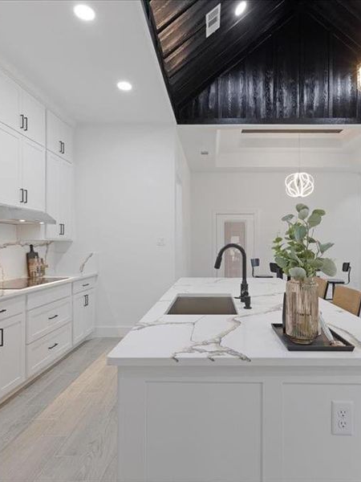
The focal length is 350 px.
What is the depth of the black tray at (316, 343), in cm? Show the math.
Edge pixels: (277, 336), (353, 345)
Real size: about 27.6 cm
Size in the image = sqrt((353 - 277)^2 + (345 - 336)^2) = 77 px
Depth = focal length * real size / size in the image = 350 * 27.6 / 77 = 125.5 cm
